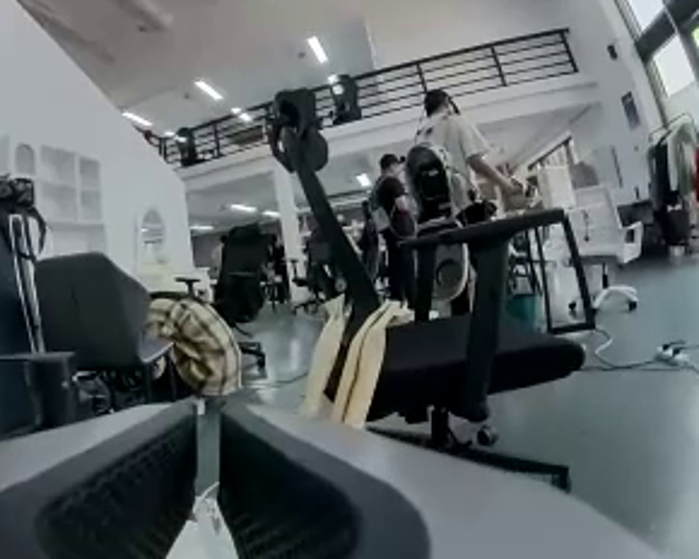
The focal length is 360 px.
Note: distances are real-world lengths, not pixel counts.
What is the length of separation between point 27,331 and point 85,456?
4.596ft

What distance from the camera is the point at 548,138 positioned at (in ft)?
19.130

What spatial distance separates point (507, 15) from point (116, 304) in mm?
6664

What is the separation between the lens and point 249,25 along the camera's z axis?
5.507 m

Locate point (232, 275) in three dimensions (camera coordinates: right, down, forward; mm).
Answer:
(-788, -13, 2435)

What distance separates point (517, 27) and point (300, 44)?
3668mm

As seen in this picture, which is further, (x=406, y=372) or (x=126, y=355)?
(x=126, y=355)

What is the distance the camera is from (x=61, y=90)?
221.7 cm

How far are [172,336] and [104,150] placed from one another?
248.7 cm

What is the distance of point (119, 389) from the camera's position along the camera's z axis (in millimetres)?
1524

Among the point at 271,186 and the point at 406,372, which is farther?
the point at 271,186

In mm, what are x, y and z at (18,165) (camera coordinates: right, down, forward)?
(-2218, -757, 1714)

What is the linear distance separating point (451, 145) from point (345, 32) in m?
5.078

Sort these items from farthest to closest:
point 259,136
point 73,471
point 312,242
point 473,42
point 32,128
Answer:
1. point 259,136
2. point 473,42
3. point 312,242
4. point 32,128
5. point 73,471

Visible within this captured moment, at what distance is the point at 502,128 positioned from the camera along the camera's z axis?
549.6cm

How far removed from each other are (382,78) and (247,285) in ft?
15.660

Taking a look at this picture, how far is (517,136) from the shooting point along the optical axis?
5771 millimetres

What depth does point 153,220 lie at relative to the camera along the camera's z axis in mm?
3548

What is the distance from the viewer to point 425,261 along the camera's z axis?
1.236m

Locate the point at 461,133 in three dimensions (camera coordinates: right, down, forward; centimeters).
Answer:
(66.0, -78.4, 203.2)

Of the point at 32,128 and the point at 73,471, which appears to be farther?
the point at 32,128

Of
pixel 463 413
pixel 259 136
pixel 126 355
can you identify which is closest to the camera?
pixel 463 413

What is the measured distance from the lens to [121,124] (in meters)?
3.080
